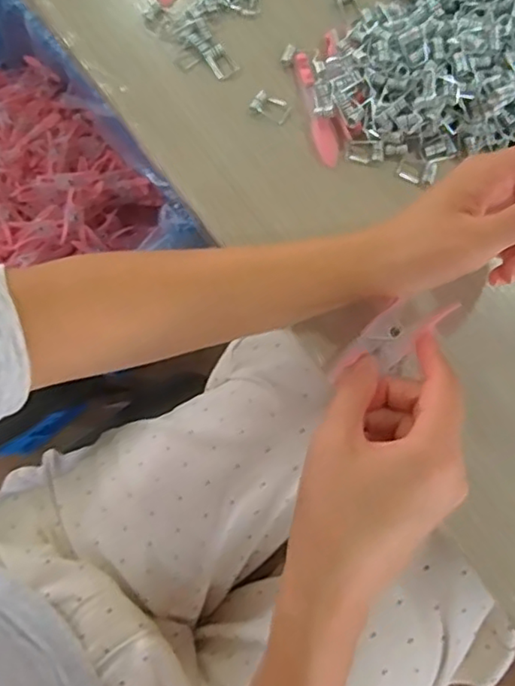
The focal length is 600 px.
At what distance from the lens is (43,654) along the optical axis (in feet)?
1.341

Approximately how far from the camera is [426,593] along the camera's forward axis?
36.7 centimetres

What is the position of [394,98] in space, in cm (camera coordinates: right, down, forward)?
(8.3, -14.9, 34.0)

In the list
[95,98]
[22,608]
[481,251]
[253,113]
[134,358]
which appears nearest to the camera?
[481,251]

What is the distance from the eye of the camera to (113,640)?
414 millimetres

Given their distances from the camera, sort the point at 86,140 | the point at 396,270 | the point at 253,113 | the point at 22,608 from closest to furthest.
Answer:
the point at 396,270 < the point at 253,113 < the point at 22,608 < the point at 86,140

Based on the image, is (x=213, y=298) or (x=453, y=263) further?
(x=213, y=298)

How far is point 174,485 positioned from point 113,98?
262 millimetres

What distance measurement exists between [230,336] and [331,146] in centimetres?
13.7

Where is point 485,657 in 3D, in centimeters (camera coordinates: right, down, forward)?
(14.8, 19.8, 41.5)

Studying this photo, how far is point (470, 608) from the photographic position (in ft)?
1.217

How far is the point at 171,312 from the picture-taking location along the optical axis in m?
0.309

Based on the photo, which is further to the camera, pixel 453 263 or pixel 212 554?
pixel 212 554

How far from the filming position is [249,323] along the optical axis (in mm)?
323

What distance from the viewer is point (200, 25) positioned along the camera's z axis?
0.369 m

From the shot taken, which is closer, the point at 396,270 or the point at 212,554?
the point at 396,270

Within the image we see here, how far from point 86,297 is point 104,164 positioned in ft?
1.998

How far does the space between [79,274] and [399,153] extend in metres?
0.202

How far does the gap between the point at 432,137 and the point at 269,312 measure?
15.3cm

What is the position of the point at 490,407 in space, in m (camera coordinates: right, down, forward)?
(0.132, 0.034, 0.341)

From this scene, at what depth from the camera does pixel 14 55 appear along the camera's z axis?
1.058 metres

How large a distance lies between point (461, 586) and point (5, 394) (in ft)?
0.895

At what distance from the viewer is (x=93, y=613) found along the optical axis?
1.385ft
